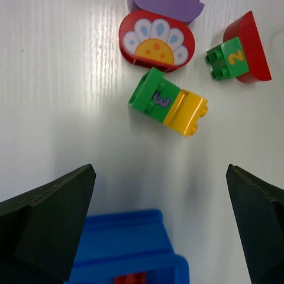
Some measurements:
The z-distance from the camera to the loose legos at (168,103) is 18cm.
